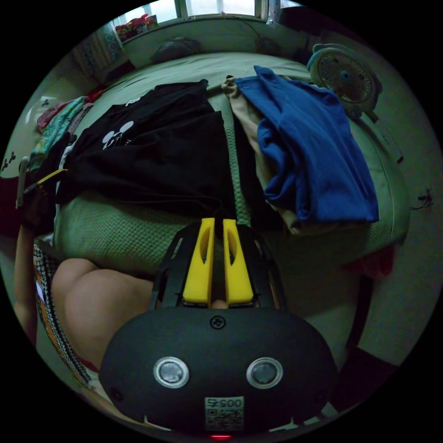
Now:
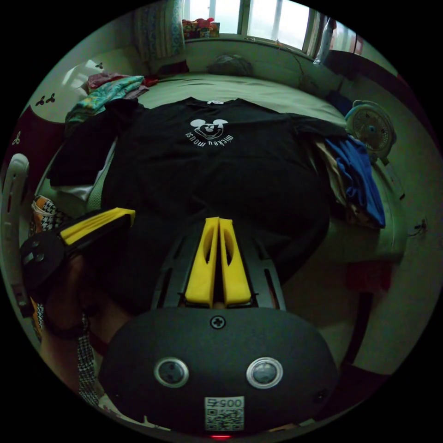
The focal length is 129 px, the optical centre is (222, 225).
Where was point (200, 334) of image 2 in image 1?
on the gripper
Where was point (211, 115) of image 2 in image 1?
[120, 125]
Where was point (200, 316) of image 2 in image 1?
on the gripper
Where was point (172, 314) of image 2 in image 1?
on the gripper
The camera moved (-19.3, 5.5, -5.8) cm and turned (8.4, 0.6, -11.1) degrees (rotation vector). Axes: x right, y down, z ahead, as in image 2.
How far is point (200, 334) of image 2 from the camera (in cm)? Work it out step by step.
Same point in image 1: it moves with the camera, so can't triangulate
Depth by eye ~ 4.0 cm
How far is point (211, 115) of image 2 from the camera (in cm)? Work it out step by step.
Same point in image 1: (120, 125)
Lens distortion: too large to triangulate
Depth by eye ~ 31.8 cm
